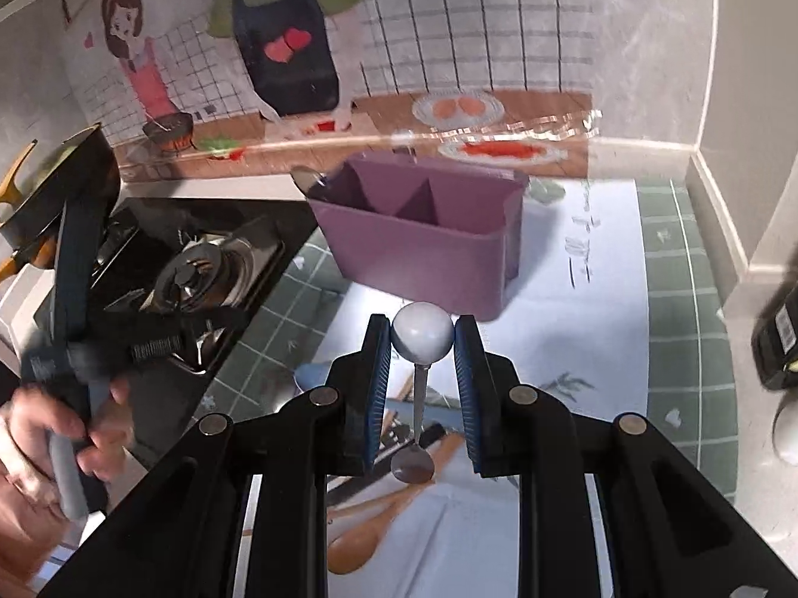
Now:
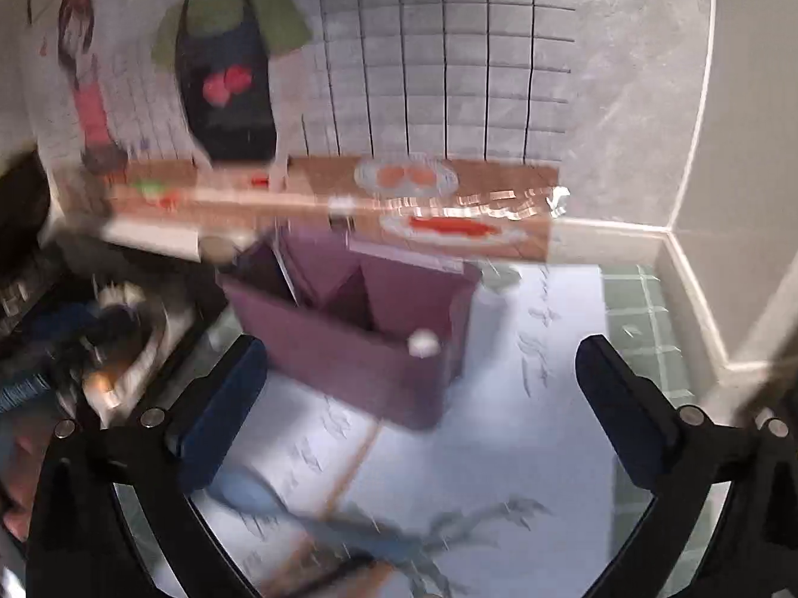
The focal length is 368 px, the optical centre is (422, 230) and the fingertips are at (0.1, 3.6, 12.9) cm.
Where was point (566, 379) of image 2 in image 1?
[606, 275]
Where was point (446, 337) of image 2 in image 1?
[501, 228]
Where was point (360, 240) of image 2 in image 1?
[424, 159]
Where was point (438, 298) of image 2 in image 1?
[493, 199]
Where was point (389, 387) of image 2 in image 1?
[457, 275]
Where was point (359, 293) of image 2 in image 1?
[427, 200]
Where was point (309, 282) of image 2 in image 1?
[383, 197]
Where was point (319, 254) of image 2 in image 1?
[390, 173]
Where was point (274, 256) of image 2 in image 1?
[356, 174]
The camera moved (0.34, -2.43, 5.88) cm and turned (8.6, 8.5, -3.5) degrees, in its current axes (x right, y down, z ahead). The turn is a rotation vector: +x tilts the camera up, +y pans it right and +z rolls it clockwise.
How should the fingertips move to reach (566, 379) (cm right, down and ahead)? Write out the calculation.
Same point in image 1: (606, 275)
Lens distortion: too large to triangulate
Depth by eye: about 28.0 cm
Right of the camera: about 12.4 cm
Down from the camera: about 12.8 cm
From the fingertips = (right, down, depth) - fingertips = (12.4, 12.8, 28.0) - (0.1, 3.6, 12.9) = (12.3, 9.2, 15.1) cm
Between the fingers? no
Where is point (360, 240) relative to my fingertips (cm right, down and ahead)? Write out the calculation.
Same point in image 1: (424, 159)
Lens distortion: small
With the camera's turn undone = (424, 159) rotated by (-8.6, -8.5, 3.5) degrees = (372, 213)
Disparity in y = 213 - 240 = -27 px
Pixels from centre = 213 - 230 = -17 px
Depth = (focal length * move down - pixels from centre * move ahead) / disparity = (368 * (-2.43) - (-17) * 5.88) / (-27) = (-894.24 - (-99.96)) / (-27) = -794.28 / (-27) = 29.4 cm
Right of the camera = (x - centre x) * depth / focal length = (360 - 422) * 29.4 / 368 = -5.0 cm
Down from the camera = (y - centre y) * depth / focal length = (240 - 230) * 29.4 / 368 = 0.8 cm
From the fingertips = (right, down, depth) - fingertips = (-5.0, 0.8, 29.4) - (0.1, 3.6, 12.9) = (-5.1, -2.8, 16.5) cm
Between the fingers? no
